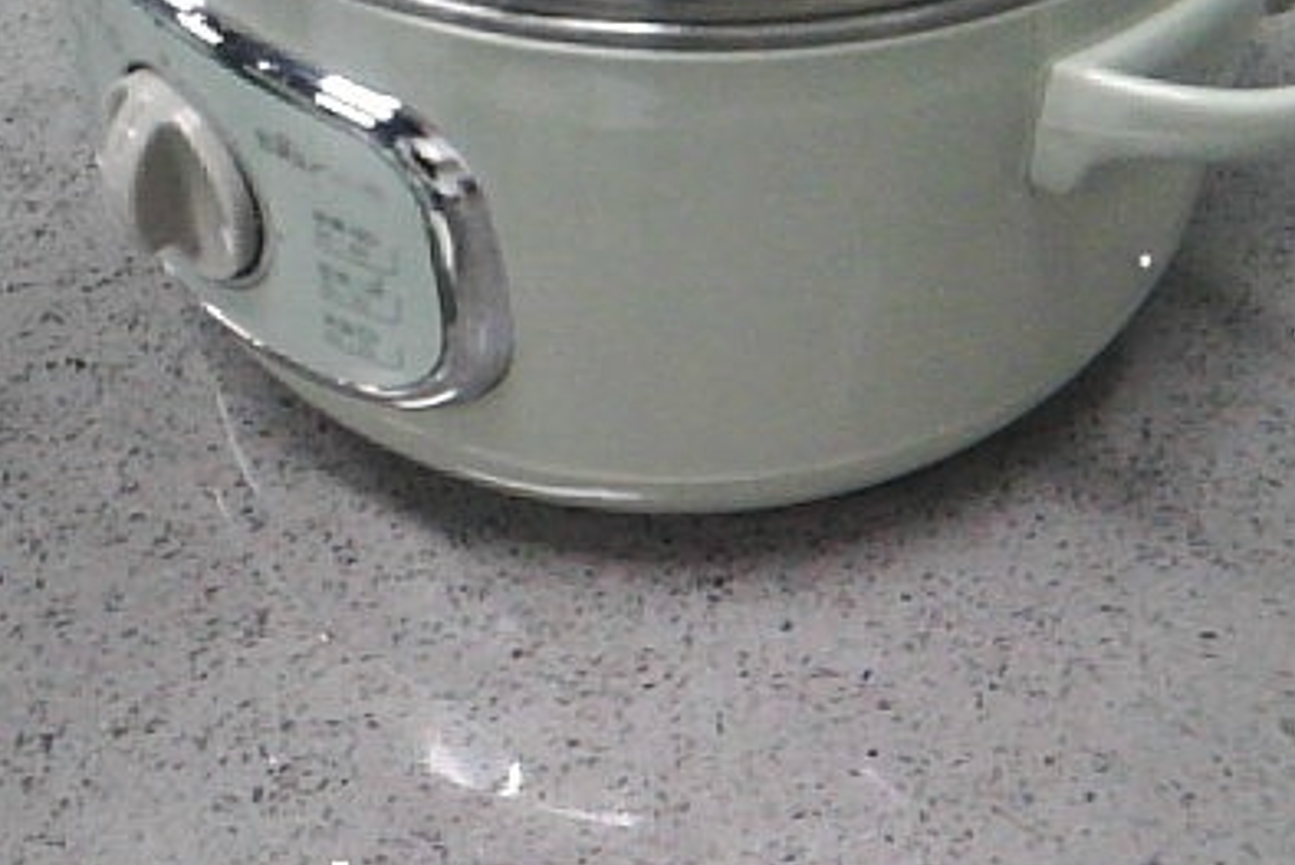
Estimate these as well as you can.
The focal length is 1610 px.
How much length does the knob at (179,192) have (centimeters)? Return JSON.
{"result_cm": 3.9}
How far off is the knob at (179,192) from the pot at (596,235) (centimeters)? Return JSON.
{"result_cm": 7.9}
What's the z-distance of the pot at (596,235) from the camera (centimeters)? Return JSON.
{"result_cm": 26.7}
